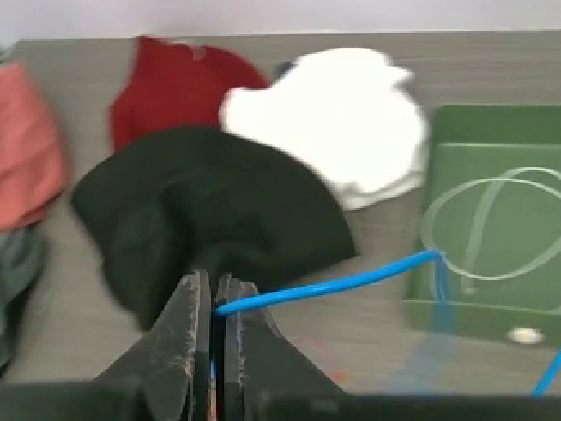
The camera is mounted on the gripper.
Seen from the camera, the spot at pixel x=177, y=372 lies at a depth of 3.4 inches.
The 3D distance between the spot at pixel x=406, y=27 and the spot at pixel x=550, y=246 comes to 11.5 inches.
From the viewpoint of this photo, the spot at pixel x=128, y=253 is 22.4 inches away.
